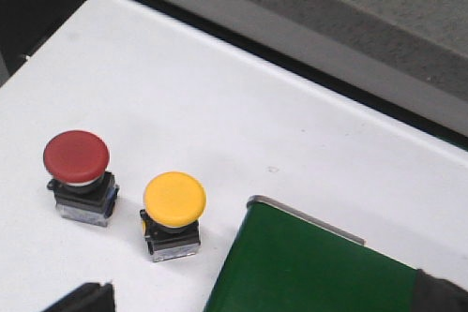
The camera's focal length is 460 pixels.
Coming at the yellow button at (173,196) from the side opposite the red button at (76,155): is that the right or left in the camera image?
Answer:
right
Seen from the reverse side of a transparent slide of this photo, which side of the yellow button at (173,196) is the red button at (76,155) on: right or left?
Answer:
right
